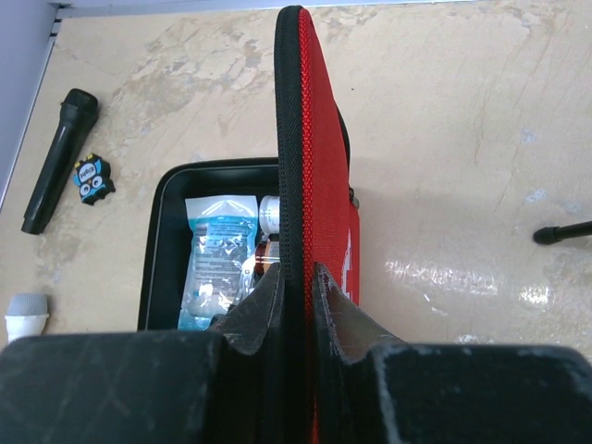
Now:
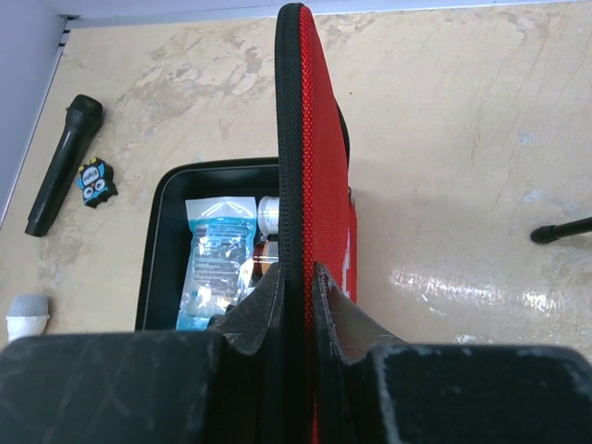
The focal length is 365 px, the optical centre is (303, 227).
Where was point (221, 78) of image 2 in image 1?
[219, 72]
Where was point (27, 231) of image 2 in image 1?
[23, 229]
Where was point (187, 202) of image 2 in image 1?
[187, 200]
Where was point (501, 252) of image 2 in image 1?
[504, 253]
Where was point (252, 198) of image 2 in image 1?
[253, 197]
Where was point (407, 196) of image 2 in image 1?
[409, 195]
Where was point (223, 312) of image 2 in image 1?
[225, 311]
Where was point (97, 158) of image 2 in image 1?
[93, 154]
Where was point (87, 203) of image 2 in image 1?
[84, 200]
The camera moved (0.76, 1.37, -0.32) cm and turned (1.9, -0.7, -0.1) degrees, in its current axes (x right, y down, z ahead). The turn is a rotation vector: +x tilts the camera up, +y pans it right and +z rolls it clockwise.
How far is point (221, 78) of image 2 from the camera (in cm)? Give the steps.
Same point in image 1: (219, 72)
Lens distortion: small
Without the rotation = (219, 72) rotated by (-1.9, 0.7, 0.1) degrees = (225, 86)
Shift in y = 86 - 78 = 8 px, too small to triangulate
Depth by eye ≈ 54.8 cm
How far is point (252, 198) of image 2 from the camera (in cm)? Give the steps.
Same point in image 1: (253, 197)
Lens distortion: small
Without the rotation = (253, 197) rotated by (-1.9, 0.7, 0.1) degrees = (258, 209)
Shift in y = 209 - 198 = 11 px
Pixels from centre = 209 - 227 = -18 px
Depth = (focal length · move down - pixels from centre · move ahead) / shift = (365 · 1.37 - (-18) · (-0.32)) / 11 = (500.05 - 5.76) / 11 = 494.29 / 11 = 44.9 cm
